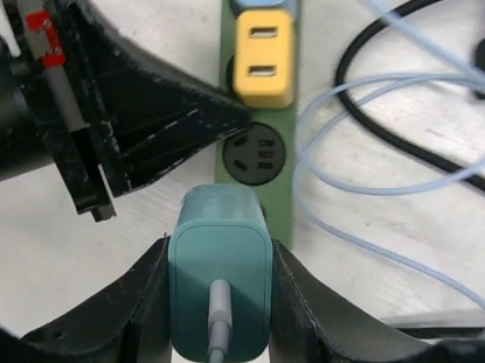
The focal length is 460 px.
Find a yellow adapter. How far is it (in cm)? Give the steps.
Position in the image: (263, 54)
Edges: (234, 59), (293, 59)
Span in the image = 293 - 234 = 59 px
True span ≈ 2.7 cm
Depth = focal length * true span / span in the image = 460 * 2.7 / 59 = 21.1 cm
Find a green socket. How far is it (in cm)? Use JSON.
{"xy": [286, 118], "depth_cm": 25.9}
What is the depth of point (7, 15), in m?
0.155
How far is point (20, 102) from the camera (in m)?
0.178
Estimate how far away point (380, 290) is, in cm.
27.9
